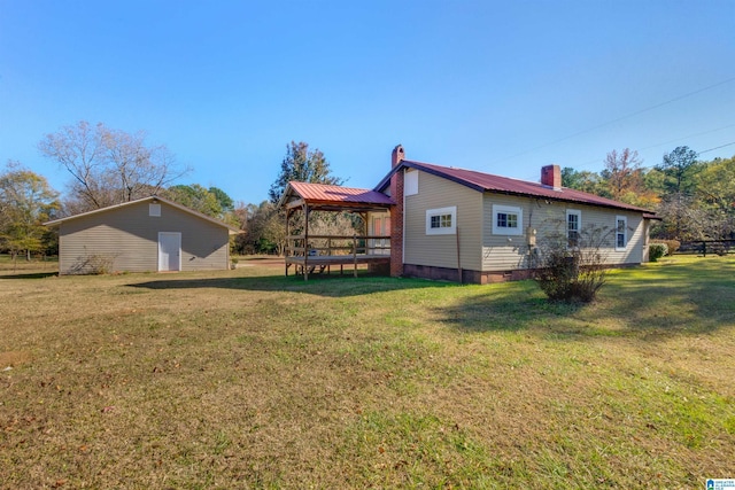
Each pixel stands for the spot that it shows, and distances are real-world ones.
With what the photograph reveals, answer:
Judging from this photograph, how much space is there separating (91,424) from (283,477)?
185cm

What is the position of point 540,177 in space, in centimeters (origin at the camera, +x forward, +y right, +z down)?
(1717, 916, -359)

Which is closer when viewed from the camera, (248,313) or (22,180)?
(248,313)

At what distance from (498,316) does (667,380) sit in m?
2.92

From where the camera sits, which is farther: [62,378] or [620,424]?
[62,378]

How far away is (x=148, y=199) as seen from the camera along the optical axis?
17531 mm

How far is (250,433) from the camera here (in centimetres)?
251

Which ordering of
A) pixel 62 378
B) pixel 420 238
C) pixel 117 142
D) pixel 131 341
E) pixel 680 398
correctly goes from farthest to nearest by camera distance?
pixel 117 142, pixel 420 238, pixel 131 341, pixel 62 378, pixel 680 398

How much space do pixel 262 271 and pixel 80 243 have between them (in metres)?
9.11

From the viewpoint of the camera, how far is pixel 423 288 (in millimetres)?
9844

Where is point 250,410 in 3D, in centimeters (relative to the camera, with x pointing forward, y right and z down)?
(286, -103, 146)

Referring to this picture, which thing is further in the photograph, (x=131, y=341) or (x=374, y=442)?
(x=131, y=341)

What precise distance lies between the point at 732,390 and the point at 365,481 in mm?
3761

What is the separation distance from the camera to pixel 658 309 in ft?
21.6

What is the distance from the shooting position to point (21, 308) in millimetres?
7559

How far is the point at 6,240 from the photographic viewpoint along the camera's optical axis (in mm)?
23312

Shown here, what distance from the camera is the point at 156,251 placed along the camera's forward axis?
59.1 feet

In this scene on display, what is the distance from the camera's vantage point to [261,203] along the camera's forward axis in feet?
127

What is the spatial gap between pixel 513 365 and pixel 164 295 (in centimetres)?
953

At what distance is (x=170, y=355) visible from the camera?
430 cm

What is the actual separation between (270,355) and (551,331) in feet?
14.4

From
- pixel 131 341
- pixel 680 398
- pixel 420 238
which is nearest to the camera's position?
pixel 680 398

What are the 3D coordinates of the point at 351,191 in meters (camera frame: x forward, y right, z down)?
(14.47, -0.69, -2.41)
